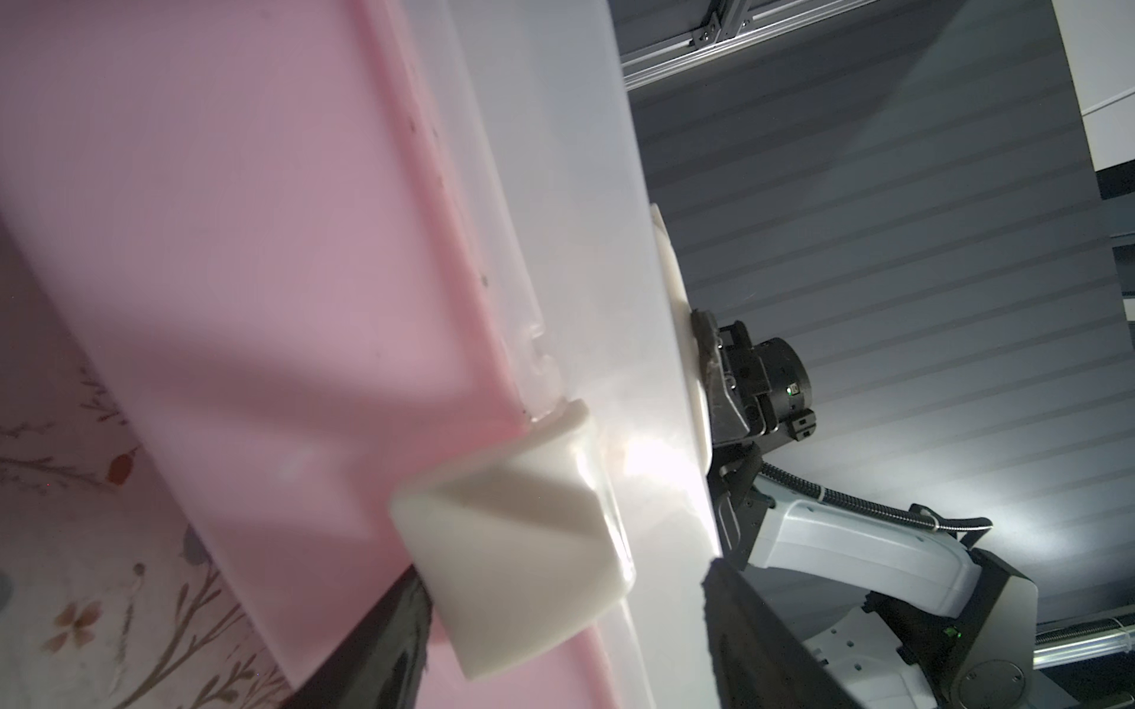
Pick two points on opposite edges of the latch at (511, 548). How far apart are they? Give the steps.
True span ≈ 4.4 cm
Endpoints: (427, 588), (615, 500)
Apparent span = √((615 − 427)² + (588 − 500)²) = 208 px
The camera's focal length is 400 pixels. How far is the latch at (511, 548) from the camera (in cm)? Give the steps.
Depth = focal length × true span ÷ apparent span = 400 × 4.4 ÷ 208 = 8.5 cm
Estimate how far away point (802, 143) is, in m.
0.634
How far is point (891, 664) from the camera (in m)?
0.332
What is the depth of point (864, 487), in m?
0.666
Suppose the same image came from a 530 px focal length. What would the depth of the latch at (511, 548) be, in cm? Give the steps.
Depth = focal length × true span ÷ apparent span = 530 × 4.4 ÷ 208 = 11.2 cm
